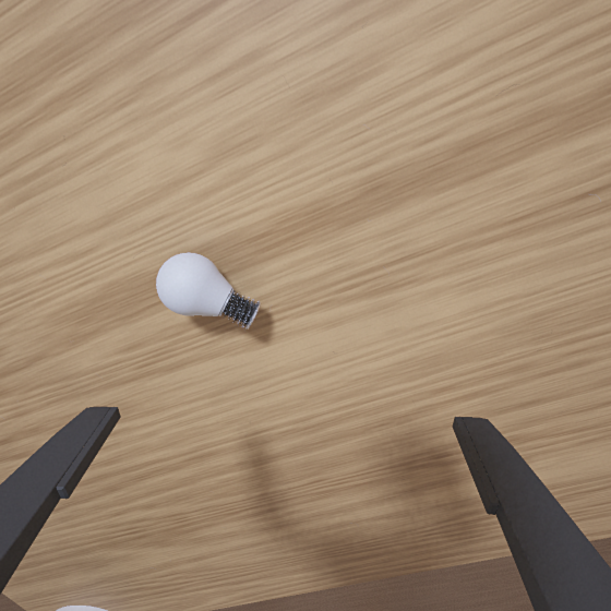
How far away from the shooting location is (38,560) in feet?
1.141

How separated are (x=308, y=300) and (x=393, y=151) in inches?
3.45

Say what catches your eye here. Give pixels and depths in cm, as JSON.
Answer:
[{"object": "bulb", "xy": [201, 290], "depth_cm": 18.3}]

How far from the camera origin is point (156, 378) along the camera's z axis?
0.245 metres

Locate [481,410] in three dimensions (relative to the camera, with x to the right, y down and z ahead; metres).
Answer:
(0.113, 0.067, 0.243)

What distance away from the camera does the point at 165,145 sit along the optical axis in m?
0.181

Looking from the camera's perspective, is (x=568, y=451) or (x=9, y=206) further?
(x=568, y=451)

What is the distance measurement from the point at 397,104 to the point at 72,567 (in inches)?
17.96

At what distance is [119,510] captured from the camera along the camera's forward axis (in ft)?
1.012

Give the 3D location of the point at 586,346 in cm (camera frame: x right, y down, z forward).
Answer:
(16.1, 2.3, 21.8)

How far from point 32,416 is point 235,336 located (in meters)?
0.165

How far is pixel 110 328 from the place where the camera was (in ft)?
0.753

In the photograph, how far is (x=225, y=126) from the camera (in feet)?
0.576

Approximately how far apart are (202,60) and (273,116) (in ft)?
0.121

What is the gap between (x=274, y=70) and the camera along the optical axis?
0.165m

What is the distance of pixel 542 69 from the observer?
0.159 metres

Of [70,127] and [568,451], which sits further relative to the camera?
[568,451]

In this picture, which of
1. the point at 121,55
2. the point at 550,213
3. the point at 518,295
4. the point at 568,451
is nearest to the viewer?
the point at 121,55
